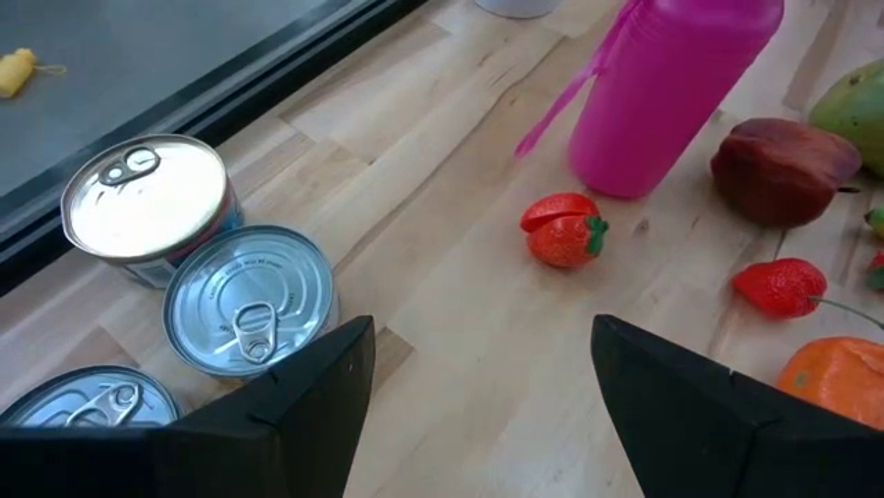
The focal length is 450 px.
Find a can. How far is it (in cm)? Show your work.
Pixel: (249, 300)
Edges: (172, 344), (322, 254)
Apparent span = √((322 - 172)² + (344 - 254)²) = 175 px
Real span ≈ 8.4 cm
Depth = focal length · real span / apparent span = 450 · 8.4 / 175 = 21.6 cm
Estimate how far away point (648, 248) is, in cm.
29.9
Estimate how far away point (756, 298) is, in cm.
26.7
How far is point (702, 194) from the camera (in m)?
0.326
